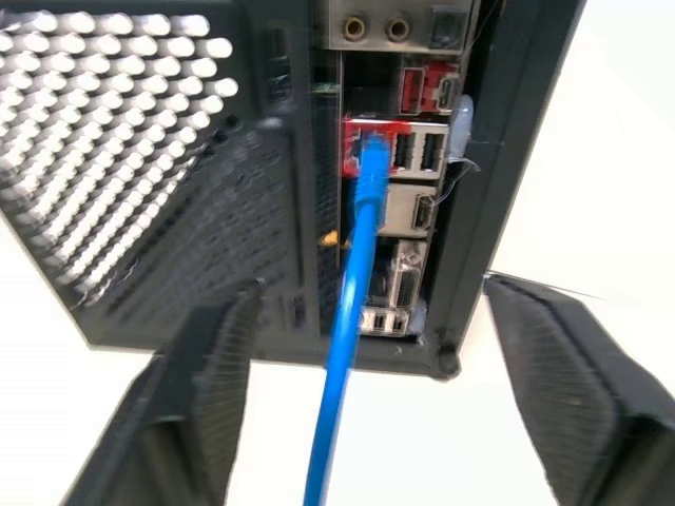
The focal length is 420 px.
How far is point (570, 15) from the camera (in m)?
0.11
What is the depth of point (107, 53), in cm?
12.7
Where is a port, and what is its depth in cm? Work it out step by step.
Location: (411, 76)
Opposite edges: (408, 114), (413, 68)
Apparent size = √((413 - 408)² + (114 - 68)²) = 46 px
True size ≈ 1.3 cm
Depth = focal length × true size / apparent size = 420 × 1.3 / 46 = 11.9 cm
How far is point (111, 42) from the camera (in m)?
0.12
